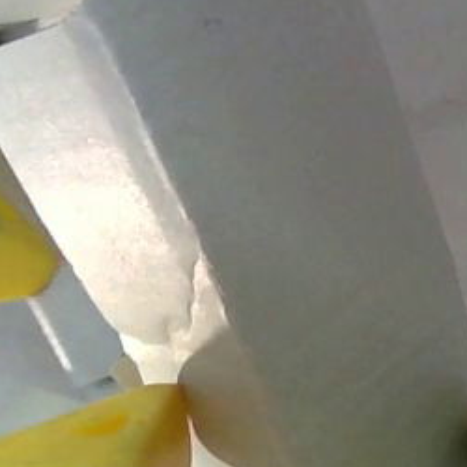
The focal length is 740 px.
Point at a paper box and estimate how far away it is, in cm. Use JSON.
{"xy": [200, 127], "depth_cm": 7.2}
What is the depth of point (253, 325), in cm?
7.6
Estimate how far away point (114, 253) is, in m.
0.086
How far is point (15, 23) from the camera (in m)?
0.101
